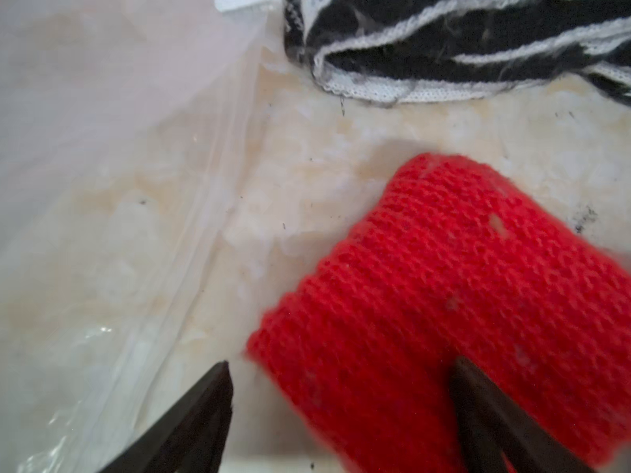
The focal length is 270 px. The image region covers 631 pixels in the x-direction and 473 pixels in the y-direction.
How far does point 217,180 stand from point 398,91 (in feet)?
0.376

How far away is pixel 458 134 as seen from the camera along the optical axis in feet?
0.534

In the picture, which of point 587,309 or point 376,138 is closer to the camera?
point 587,309

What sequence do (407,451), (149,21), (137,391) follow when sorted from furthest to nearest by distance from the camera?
(149,21) → (137,391) → (407,451)

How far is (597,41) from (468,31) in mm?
83

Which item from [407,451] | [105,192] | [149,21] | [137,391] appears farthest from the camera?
[149,21]

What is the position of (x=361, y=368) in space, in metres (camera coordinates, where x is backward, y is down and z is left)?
(-0.087, 0.041, -0.016)

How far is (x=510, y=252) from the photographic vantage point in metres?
0.090

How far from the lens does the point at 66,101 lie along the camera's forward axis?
0.165 metres

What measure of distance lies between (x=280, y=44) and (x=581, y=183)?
21.4cm

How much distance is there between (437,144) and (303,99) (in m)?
0.089

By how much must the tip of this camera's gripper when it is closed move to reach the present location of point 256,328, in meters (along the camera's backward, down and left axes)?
(-0.038, -0.008, 0.037)

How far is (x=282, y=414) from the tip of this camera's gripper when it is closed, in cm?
4.5

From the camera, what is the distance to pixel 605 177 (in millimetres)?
156

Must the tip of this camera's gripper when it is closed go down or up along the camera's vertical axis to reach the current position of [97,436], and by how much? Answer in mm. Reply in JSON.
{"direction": "down", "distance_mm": 30}

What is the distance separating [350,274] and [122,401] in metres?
0.116

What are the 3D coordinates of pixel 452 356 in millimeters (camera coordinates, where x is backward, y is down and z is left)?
(-86, 38, -47)

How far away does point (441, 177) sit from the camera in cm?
10.4

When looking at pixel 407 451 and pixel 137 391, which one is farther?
pixel 137 391

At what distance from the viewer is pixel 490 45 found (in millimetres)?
131

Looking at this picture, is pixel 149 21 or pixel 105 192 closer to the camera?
pixel 105 192

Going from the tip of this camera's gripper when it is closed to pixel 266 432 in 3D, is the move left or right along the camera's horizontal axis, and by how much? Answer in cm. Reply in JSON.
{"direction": "left", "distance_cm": 3.0}

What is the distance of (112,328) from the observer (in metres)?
0.133

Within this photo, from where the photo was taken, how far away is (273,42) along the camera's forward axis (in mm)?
179

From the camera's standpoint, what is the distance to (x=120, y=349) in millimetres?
131

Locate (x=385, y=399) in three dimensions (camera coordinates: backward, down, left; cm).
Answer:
(-8.5, 4.9, -2.3)

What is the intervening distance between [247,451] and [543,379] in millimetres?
119
